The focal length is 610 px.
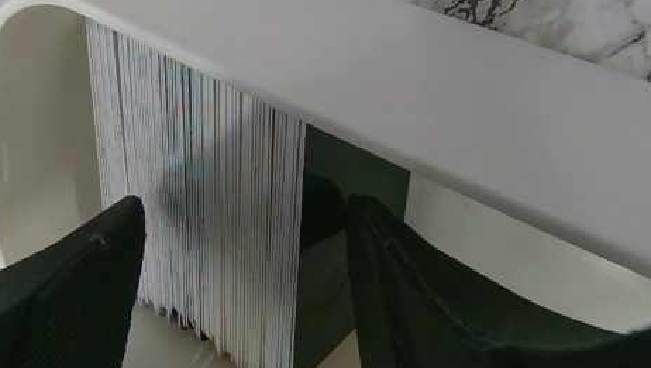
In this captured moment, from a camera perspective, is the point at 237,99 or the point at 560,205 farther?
the point at 237,99

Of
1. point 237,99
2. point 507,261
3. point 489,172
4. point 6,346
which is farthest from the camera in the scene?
point 507,261

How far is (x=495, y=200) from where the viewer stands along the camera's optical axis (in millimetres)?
86

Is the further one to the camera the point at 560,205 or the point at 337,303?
the point at 337,303

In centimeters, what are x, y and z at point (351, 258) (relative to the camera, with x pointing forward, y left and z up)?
(14.1, -0.6, -1.7)

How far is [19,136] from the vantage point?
0.143 metres

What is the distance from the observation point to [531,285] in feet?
0.578

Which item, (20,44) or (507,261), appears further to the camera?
(507,261)

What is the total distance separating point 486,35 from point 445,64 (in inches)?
1.13

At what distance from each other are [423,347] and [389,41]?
0.225 feet

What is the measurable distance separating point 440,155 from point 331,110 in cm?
1.8

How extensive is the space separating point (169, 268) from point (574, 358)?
12.6 centimetres

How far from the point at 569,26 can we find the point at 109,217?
0.114m

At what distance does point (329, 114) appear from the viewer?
0.307 ft

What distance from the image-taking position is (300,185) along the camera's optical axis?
0.124 m

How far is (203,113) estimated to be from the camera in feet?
0.419

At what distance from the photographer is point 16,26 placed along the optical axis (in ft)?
0.405

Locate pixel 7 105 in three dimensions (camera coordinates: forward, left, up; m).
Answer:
(0.136, 0.074, 0.018)

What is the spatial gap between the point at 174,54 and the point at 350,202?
2.27 inches

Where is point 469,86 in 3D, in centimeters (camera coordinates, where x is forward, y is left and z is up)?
(11.5, -2.7, 1.8)

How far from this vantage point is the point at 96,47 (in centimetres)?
13.6

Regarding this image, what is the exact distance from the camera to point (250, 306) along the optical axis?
14.8 centimetres

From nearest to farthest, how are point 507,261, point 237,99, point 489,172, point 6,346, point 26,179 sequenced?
1. point 6,346
2. point 489,172
3. point 237,99
4. point 26,179
5. point 507,261
